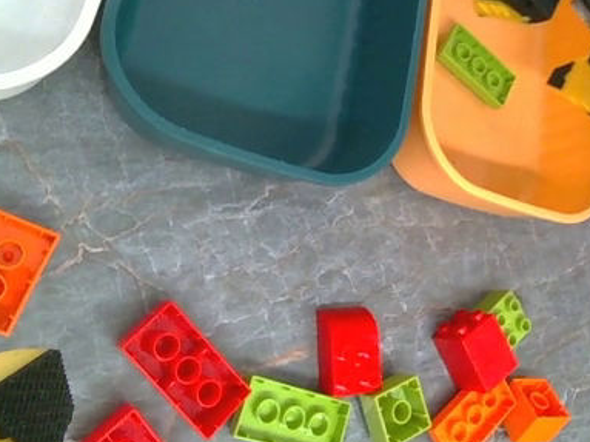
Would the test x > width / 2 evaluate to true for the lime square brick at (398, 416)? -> yes
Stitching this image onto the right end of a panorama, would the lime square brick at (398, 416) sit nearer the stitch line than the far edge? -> no
